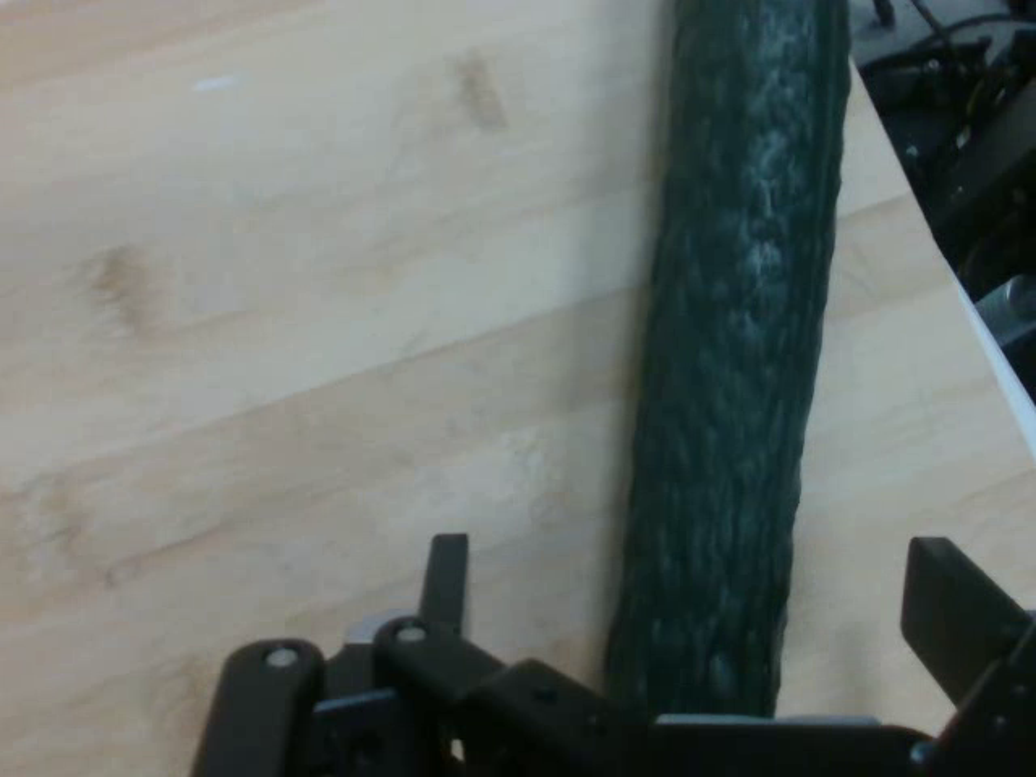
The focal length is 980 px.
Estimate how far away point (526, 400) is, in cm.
22.9
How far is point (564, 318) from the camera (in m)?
0.234
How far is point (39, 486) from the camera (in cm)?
22.1
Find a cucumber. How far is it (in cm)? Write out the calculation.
Position in the image: (761, 65)
Edges: (644, 346), (816, 364)
Span in pixels = sqrt((816 - 644)^2 + (364 - 346)^2) = 173 px
Real span: about 3.6 cm
Depth = focal length * real span / span in pixels = 980 * 3.6 / 173 = 20.4 cm
